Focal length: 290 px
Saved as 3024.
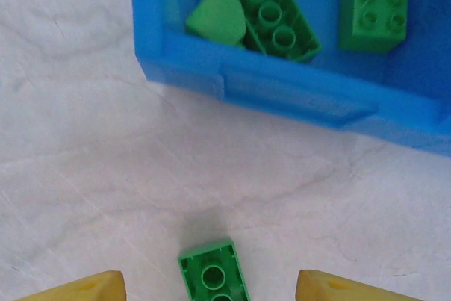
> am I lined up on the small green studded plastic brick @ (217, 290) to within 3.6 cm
no
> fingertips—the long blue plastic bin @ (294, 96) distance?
approx. 9.8 cm
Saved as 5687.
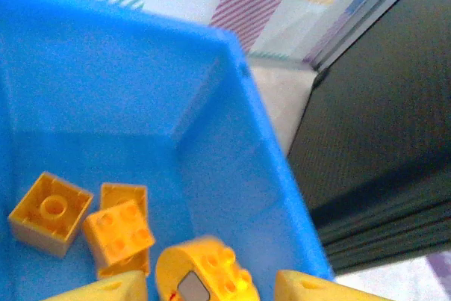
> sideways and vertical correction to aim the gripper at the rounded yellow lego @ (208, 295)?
left 0.0 cm, down 5.2 cm
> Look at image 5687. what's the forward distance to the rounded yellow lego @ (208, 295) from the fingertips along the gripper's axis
approx. 4.3 cm
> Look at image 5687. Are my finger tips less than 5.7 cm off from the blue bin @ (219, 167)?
no
